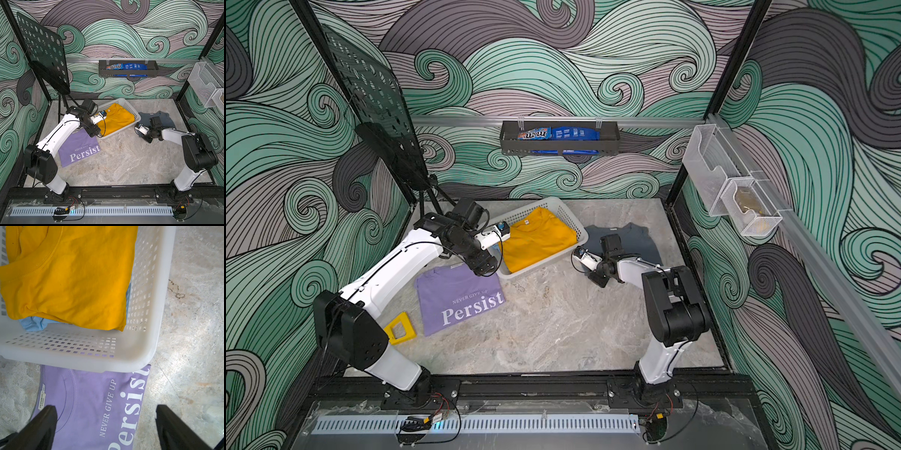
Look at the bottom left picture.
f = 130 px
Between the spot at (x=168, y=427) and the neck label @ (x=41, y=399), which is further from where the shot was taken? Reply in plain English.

I think the neck label @ (x=41, y=399).

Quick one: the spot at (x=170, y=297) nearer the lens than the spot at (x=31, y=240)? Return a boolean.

False

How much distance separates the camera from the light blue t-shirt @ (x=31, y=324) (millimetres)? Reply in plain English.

It's about 225 millimeters away.

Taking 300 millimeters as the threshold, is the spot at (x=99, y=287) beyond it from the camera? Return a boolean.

False

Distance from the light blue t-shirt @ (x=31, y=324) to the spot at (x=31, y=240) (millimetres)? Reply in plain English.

approx 126 millimeters

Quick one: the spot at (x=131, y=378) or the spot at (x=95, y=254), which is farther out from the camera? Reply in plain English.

The spot at (x=131, y=378) lies farther out.

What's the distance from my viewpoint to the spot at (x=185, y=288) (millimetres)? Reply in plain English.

Depth: 247 millimeters.

